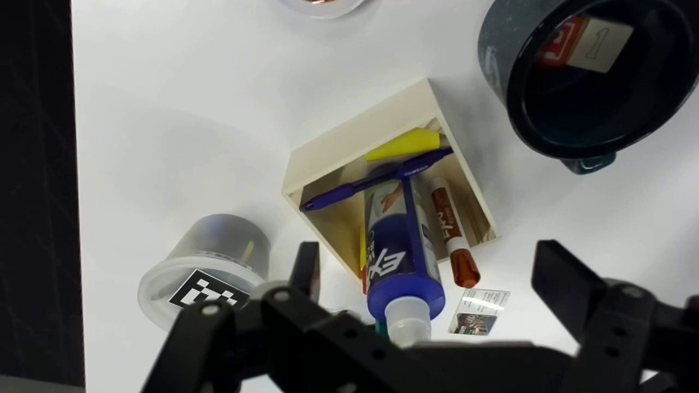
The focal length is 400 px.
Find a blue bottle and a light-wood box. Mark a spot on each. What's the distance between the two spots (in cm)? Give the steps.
Blue bottle: pixel (404, 283), depth ≈ 24.8 cm
Light-wood box: pixel (329, 164), depth ≈ 29.0 cm
Offset across the image ≈ 9.2 cm
Depth offset = 29.0 − 24.8 = 4.2 cm
Distance = √(offset across the image² + depth offset²) = √(9.2² + 4.2²) = 10.1 cm
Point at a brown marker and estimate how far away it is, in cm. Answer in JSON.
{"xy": [467, 276], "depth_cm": 27.4}
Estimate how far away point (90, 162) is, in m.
0.356
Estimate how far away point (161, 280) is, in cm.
34.0
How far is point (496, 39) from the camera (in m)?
0.249
